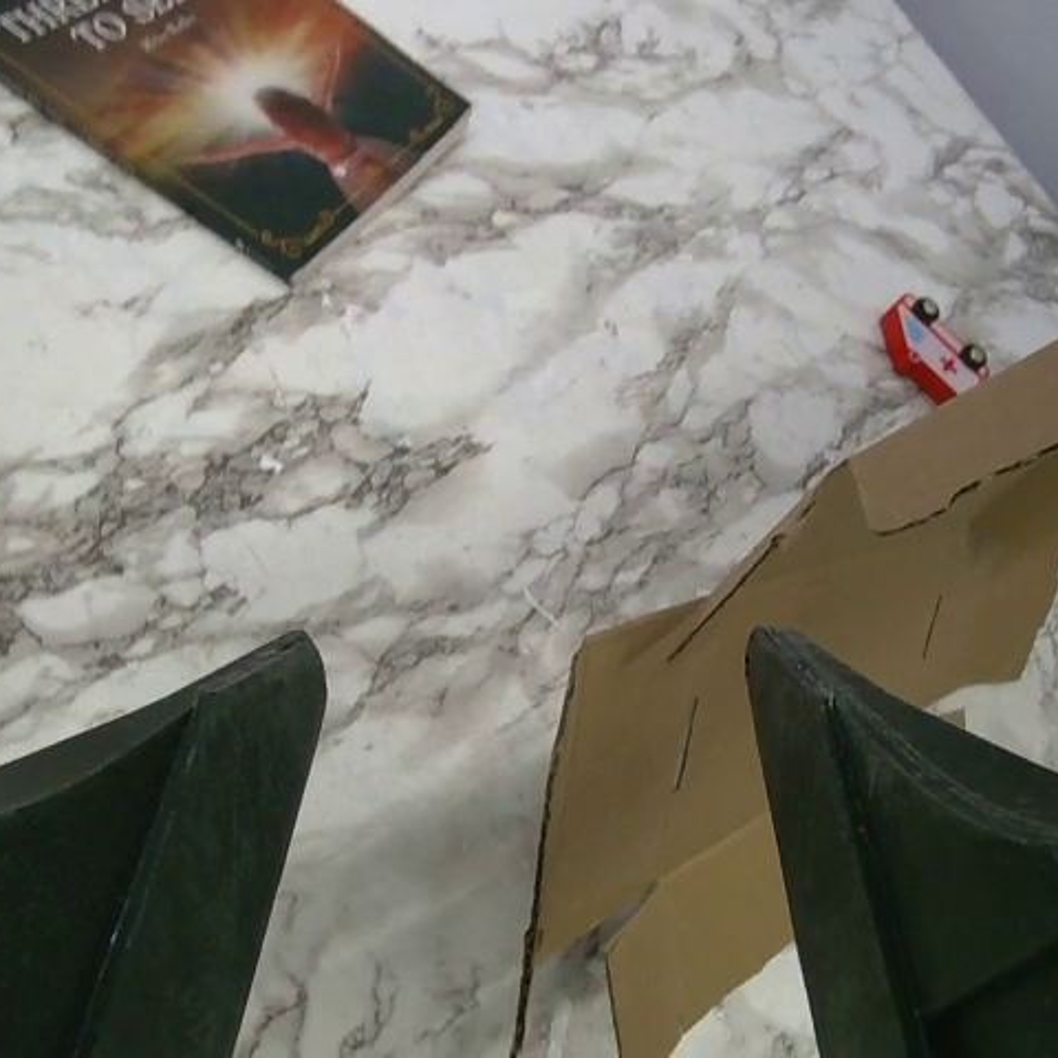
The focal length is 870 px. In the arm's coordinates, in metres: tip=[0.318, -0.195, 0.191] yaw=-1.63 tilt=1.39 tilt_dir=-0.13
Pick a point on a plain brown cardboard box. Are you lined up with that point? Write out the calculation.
Plain brown cardboard box: pixel (913, 563)
Spot straight below the gripper: (364, 828)
Error right in the picture ≈ 0.181 m
Error up in the picture ≈ 0.093 m
Picture right, in the arm's axes = (cos(yaw), sin(yaw)) = (cos(-1.63), sin(-1.63)) = (-0.059, -0.998)
Picture up, in the arm's axes = (-sin(yaw), cos(yaw)) = (0.998, -0.059)
Move = error right × picture right + error up × picture up = 0.181 × (-0.059, -0.998) + 0.093 × (0.998, -0.059) = (0.082, -0.186) m
Target = tip + move = (0.318, -0.195) + (0.082, -0.186) = (0.400, -0.381) m
Distance to move = √(0.082² + (-0.186)²) = 0.203 m
Lined up (within 0.02 m)? 0.203 ≥ 0.02, so no
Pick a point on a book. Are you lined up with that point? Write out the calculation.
Book: pixel (272, 115)
Spot straight below the gripper: (364, 828)
Error right in the picture ≈ -0.081 m
Error up in the picture ≈ 0.306 m
Picture right, in the arm's axes = (cos(yaw), sin(yaw)) = (cos(-1.63), sin(-1.63)) = (-0.059, -0.998)
Picture up, in the arm's axes = (-sin(yaw), cos(yaw)) = (0.998, -0.059)
Move = error right × picture right + error up × picture up = -0.081 × (-0.059, -0.998) + 0.306 × (0.998, -0.059) = (0.310, 0.063) m
Target = tip + move = (0.318, -0.195) + (0.310, 0.063) = (0.628, -0.132) m
Distance to move = √(0.310² + 0.063²) = 0.316 m
Lined up (within 0.02 m)? 0.316 ≥ 0.02, so no
